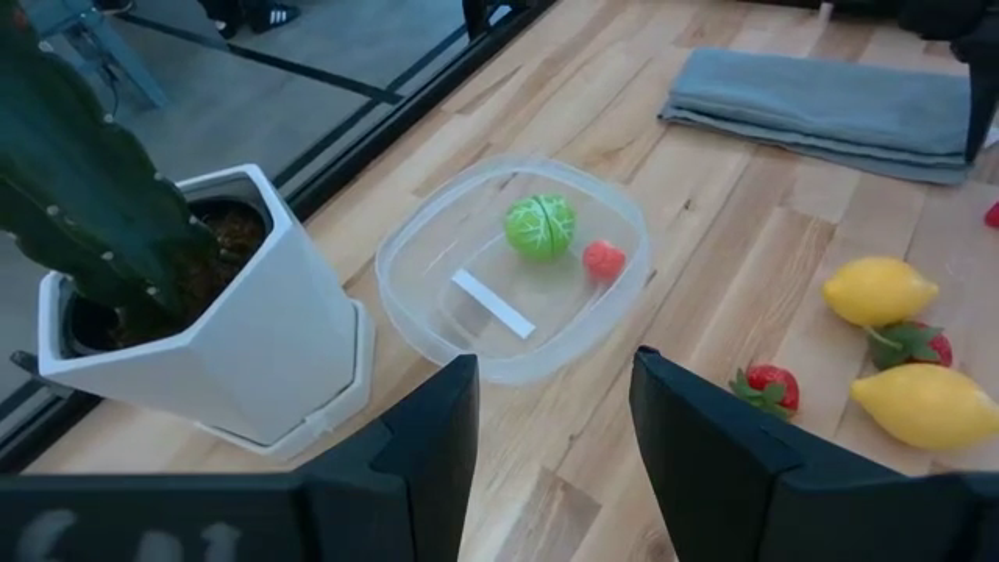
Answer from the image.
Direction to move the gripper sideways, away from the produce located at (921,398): left.
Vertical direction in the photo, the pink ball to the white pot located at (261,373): down.
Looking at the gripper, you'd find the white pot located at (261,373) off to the left in this shot.
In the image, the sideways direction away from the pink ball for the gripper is left.
